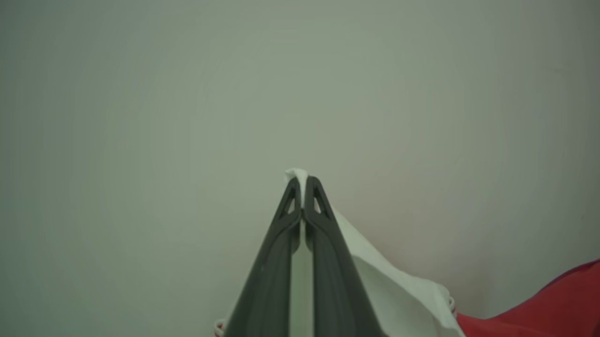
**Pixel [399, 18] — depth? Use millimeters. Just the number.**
387

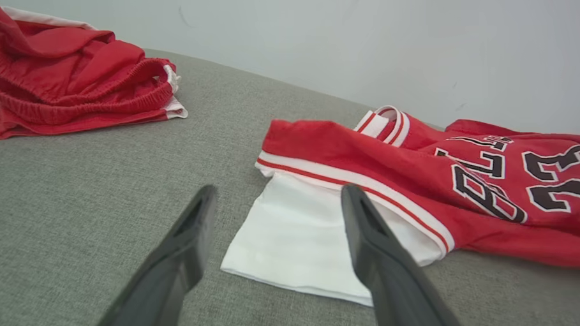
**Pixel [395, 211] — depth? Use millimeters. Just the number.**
209

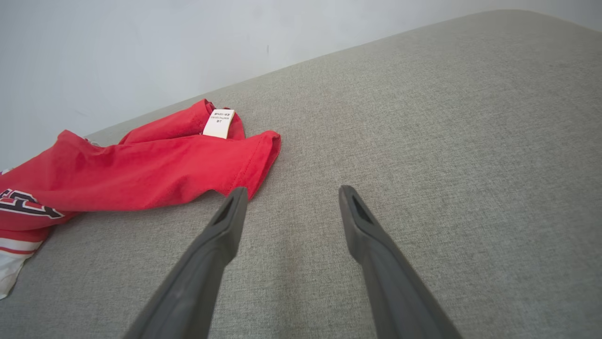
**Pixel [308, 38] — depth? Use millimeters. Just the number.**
499

